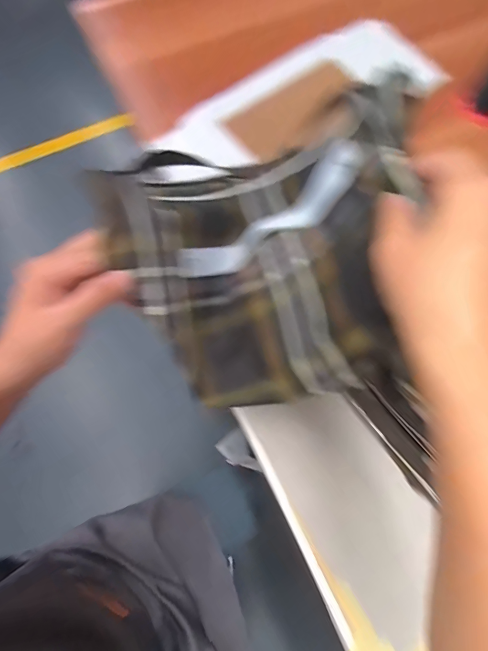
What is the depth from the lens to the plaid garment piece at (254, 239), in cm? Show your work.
Edges: (110, 265), (421, 188)
True size parallel to the image plane ~ 26.1 cm
Apparent size = sqrt((421 - 110)**2 + (265 - 188)**2) = 320 px
Focal length ~ 370 px
Depth = focal length * true size / apparent size = 370 * 26.1 / 320 = 30.2 cm
